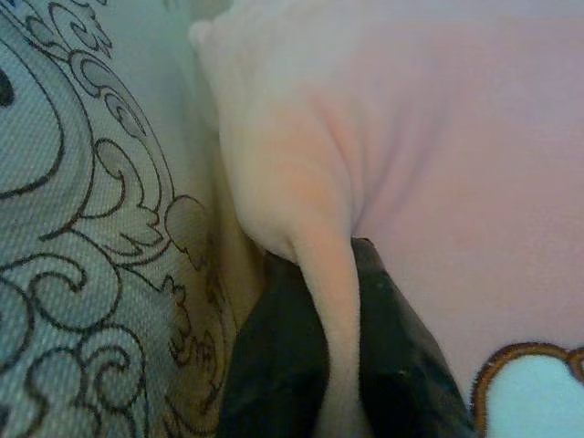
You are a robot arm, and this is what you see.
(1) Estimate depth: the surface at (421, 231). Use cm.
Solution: 9.8 cm
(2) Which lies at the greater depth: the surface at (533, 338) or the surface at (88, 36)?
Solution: The surface at (88, 36)
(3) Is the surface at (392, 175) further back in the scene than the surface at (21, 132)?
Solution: Yes
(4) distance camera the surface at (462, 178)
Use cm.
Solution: 10.2 cm
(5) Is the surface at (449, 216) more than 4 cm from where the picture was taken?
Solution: Yes
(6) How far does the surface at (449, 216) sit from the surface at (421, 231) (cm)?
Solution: 0.9 cm
